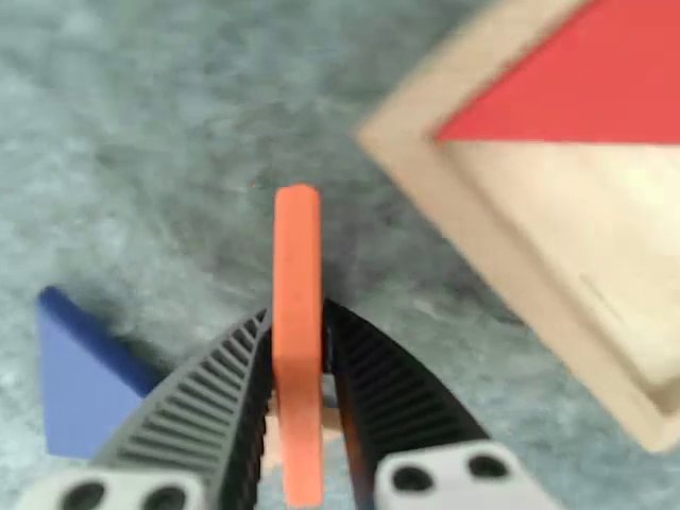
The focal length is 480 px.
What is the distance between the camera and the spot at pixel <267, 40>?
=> 93 mm
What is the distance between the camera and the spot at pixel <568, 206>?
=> 107 mm
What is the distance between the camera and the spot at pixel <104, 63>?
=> 94 mm
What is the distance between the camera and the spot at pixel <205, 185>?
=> 105 mm
